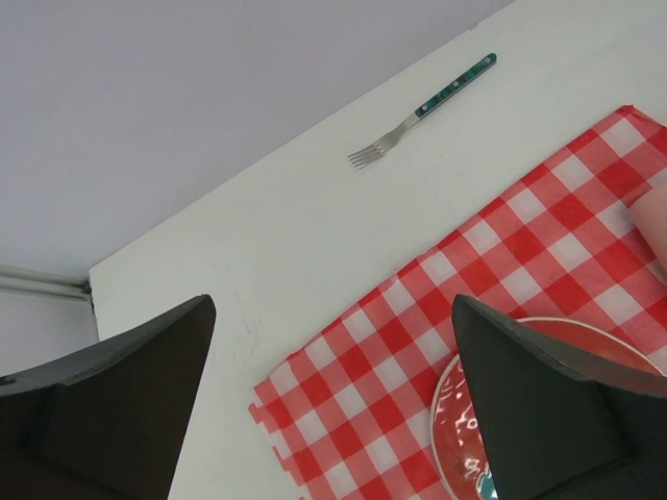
Should the end effector go left or right so it's aligned with the plate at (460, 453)?
(A) left
(B) right

(B)

Should the end effector go left or right so it's aligned with the fork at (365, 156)?
(A) left
(B) right

(B)

how far do the fingers have to go forward to get to the plate

2.1 centimetres

